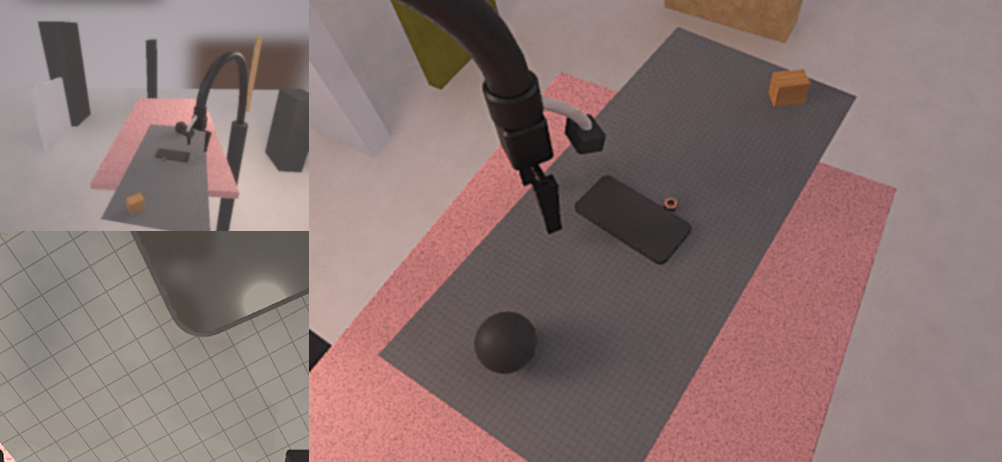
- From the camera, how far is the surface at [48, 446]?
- 13cm
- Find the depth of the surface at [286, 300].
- 10cm
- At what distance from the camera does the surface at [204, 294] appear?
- 10cm
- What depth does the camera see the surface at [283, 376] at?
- 12cm
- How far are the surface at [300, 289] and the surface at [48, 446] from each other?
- 9cm
